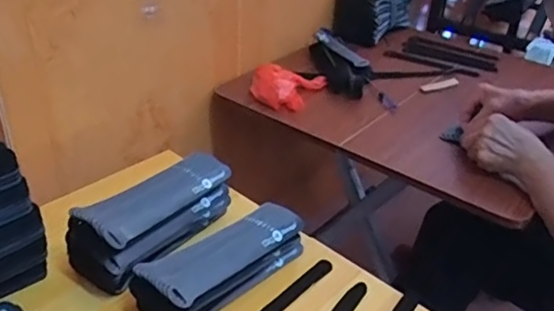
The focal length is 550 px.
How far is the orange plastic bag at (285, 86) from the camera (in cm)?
98.6
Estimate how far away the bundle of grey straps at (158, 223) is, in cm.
66.5
